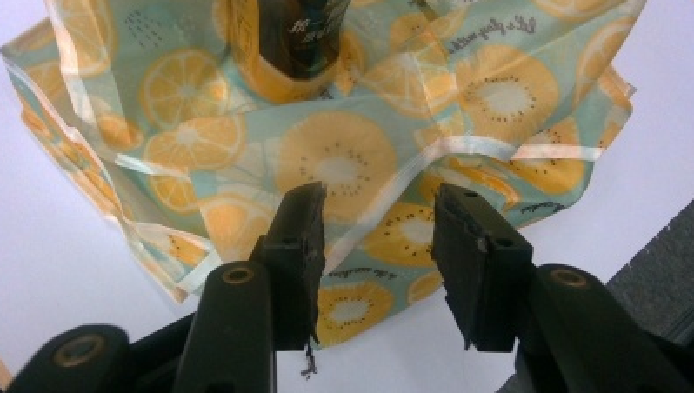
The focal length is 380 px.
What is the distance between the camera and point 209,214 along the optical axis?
0.14 metres

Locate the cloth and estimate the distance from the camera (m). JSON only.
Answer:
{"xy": [340, 164], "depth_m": 0.152}

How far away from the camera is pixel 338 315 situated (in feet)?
0.63

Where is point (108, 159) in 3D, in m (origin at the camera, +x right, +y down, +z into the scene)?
(-0.109, -0.017, 0.170)

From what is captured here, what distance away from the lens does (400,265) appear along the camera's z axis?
0.17 m

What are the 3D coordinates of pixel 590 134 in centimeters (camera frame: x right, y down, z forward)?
(12.4, -3.1, 19.3)

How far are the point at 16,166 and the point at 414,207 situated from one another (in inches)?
8.15

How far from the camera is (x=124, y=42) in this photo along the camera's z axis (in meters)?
0.17

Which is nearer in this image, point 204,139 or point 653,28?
point 204,139

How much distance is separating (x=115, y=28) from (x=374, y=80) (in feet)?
0.38

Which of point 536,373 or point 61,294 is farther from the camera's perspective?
point 61,294

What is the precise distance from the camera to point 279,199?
143mm

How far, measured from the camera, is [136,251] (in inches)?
7.54

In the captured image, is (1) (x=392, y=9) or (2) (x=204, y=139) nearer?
(2) (x=204, y=139)

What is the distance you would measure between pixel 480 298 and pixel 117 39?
0.18m

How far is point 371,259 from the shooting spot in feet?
0.55

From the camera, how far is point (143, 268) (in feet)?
0.65

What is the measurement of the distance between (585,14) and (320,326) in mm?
183
